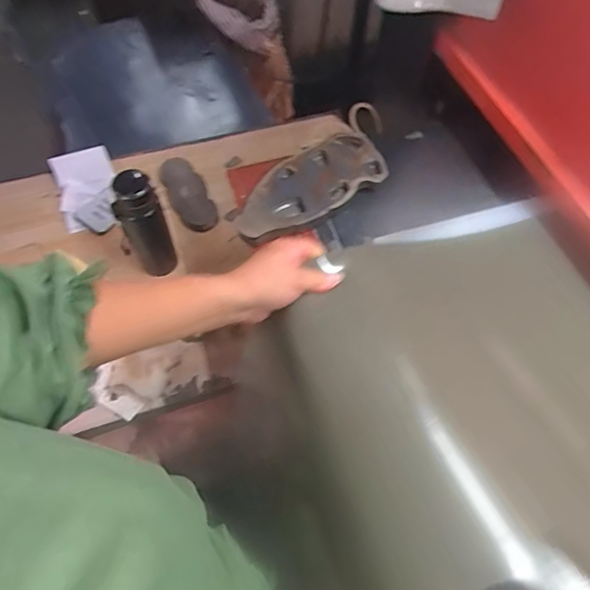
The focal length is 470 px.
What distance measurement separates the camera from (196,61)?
5.408 ft

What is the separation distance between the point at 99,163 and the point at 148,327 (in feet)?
2.75

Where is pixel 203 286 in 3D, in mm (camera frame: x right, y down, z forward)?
(-86, -8, 438)

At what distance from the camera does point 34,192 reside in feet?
3.40

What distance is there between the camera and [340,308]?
0.48 metres

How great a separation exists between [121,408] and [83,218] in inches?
17.47

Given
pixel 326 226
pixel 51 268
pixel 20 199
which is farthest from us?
pixel 20 199

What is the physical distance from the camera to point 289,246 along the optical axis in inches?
18.78

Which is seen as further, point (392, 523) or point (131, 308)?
point (392, 523)

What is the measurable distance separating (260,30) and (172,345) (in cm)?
138.9

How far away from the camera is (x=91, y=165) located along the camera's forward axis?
1.12 metres

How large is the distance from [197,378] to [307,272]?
1.422ft

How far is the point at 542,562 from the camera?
12.34 inches

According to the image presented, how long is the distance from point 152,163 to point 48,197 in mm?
240

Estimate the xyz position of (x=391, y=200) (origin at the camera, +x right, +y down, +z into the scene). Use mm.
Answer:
(145, -143, 704)

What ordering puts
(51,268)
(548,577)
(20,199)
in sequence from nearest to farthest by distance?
(548,577) → (51,268) → (20,199)

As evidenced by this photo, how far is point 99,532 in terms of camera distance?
0.26 meters

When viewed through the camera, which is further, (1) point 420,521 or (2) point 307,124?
(2) point 307,124

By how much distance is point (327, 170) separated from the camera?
0.68 meters

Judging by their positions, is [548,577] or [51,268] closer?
[548,577]

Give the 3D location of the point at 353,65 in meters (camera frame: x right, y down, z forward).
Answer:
(0.166, -0.650, 1.327)

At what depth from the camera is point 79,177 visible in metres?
1.12

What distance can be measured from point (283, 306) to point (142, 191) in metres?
0.42
